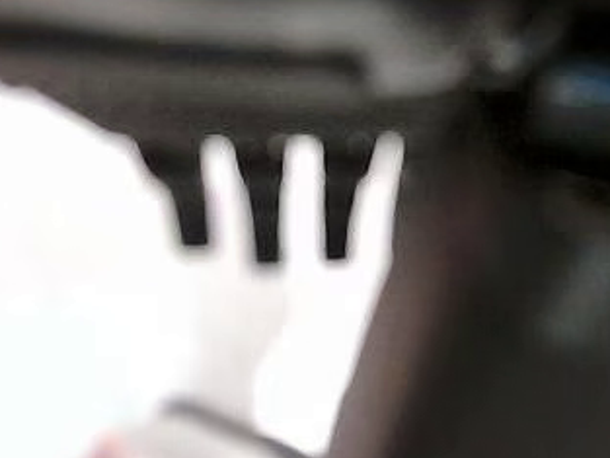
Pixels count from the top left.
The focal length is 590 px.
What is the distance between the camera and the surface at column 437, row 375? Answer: 2.4 inches
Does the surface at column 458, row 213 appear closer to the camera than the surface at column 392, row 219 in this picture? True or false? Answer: true
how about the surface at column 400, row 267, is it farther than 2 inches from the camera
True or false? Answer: true
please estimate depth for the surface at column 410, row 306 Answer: 2.6 inches
